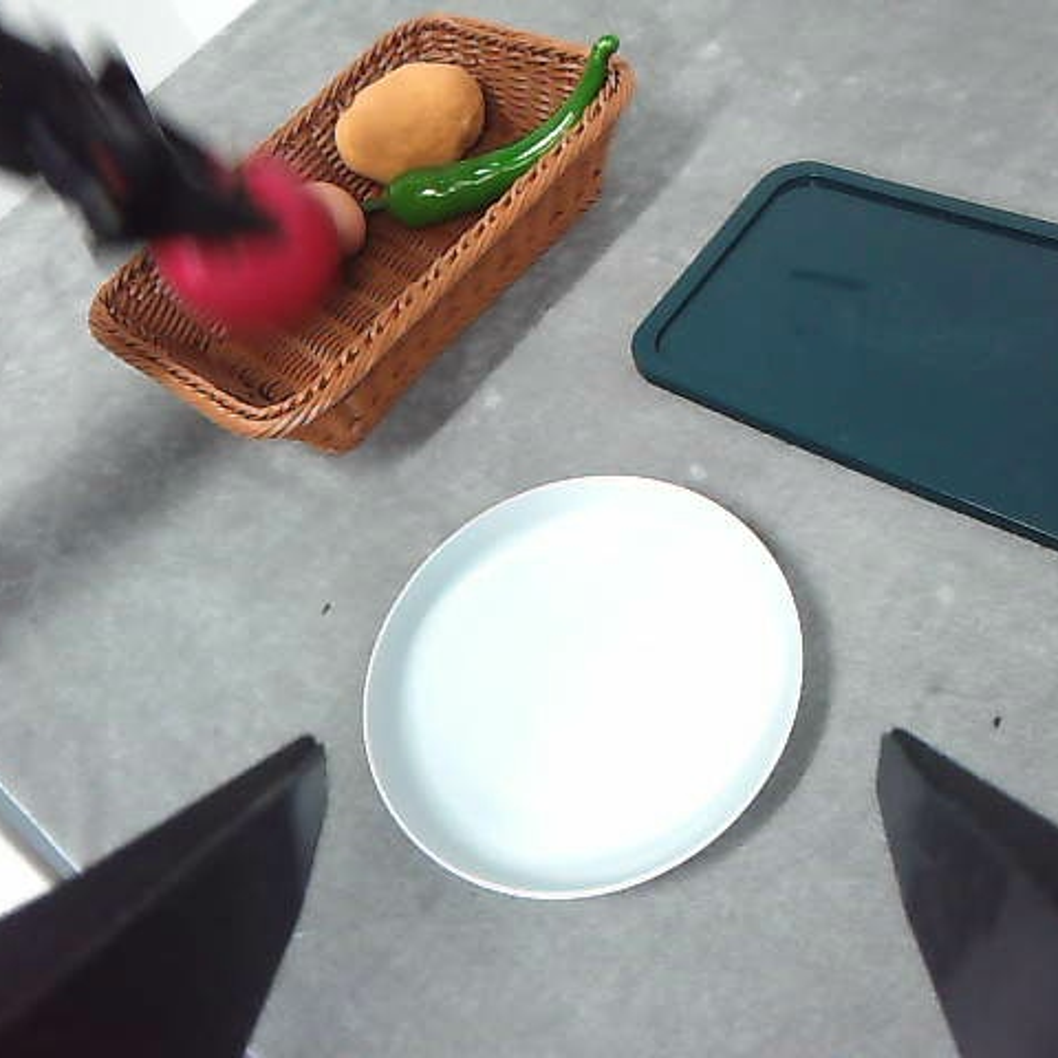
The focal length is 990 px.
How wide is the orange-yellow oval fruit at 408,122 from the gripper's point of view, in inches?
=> 2.3 in
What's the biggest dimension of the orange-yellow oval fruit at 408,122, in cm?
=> 9.1 cm
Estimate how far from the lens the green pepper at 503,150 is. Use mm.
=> 557 mm
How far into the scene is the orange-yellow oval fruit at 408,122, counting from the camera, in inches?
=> 22.6 in
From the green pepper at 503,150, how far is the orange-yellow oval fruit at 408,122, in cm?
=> 6.3 cm
